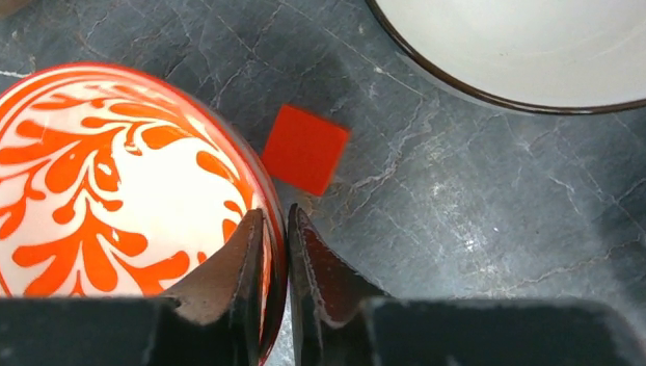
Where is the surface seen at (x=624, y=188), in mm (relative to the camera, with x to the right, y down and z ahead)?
(106, 2, 168)

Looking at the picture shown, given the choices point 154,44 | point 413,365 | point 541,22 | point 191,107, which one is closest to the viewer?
point 413,365

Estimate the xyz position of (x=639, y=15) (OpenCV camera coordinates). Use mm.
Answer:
(101, -54, 152)

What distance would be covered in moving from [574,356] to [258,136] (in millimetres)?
158

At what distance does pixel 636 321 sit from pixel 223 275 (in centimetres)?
16.0

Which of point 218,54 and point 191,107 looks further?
point 218,54

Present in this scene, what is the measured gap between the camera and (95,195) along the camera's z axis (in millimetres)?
163

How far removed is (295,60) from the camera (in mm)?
176

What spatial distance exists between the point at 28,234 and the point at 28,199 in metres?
0.013

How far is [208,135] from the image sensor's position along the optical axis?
0.122 metres

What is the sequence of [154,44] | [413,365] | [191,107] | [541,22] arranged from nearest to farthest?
[413,365], [191,107], [541,22], [154,44]

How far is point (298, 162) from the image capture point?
156 millimetres

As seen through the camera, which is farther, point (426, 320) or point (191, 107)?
point (191, 107)

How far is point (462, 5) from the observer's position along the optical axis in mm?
161

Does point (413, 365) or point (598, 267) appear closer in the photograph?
point (413, 365)

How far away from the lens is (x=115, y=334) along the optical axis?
3.2 centimetres

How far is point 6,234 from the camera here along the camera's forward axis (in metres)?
0.145

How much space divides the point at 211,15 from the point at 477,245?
0.454ft

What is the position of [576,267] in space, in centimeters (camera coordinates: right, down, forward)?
(9.2, 3.1, 17.4)

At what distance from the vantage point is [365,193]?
17.9cm

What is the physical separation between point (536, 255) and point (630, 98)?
8.3cm

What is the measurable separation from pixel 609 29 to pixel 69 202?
0.646 ft

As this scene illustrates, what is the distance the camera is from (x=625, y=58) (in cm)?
11.0
